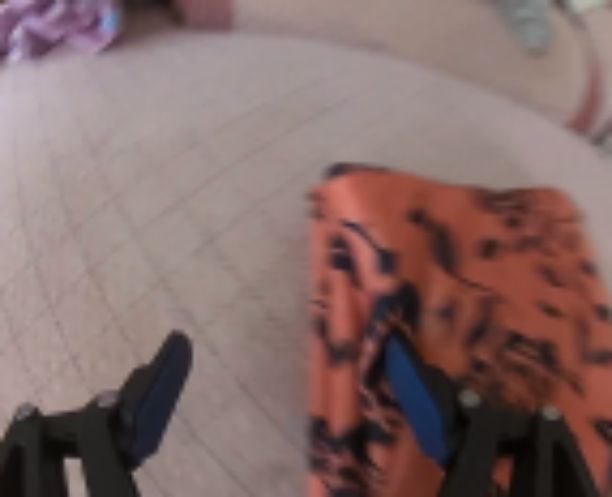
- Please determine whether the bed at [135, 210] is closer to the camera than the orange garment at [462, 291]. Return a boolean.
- false
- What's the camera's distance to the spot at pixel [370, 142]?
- 20.5 cm
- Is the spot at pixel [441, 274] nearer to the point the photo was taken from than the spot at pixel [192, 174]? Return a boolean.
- true
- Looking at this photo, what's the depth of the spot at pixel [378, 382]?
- 11.0 cm
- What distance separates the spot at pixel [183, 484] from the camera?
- 9.7 cm
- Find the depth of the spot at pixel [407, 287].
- 12.4 cm
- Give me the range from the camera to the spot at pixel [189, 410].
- 11.4 cm
